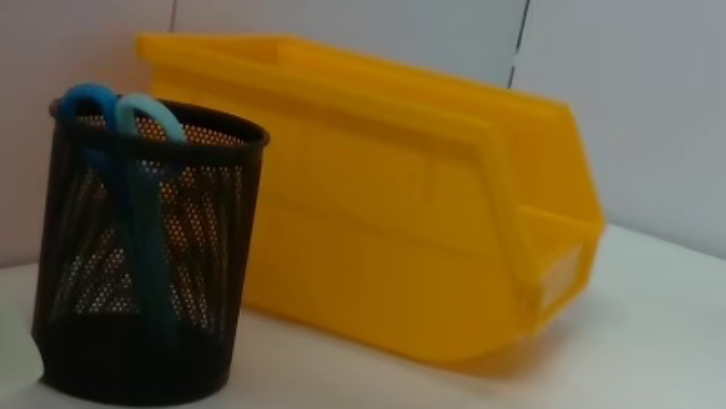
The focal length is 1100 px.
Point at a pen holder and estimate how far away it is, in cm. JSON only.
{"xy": [147, 213], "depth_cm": 40.4}
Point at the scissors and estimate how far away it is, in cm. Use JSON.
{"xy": [131, 182], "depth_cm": 39.9}
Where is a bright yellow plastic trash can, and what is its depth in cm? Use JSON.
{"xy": [429, 224], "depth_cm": 49.4}
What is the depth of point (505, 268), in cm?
48.6
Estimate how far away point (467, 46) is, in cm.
87.0
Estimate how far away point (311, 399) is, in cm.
45.7
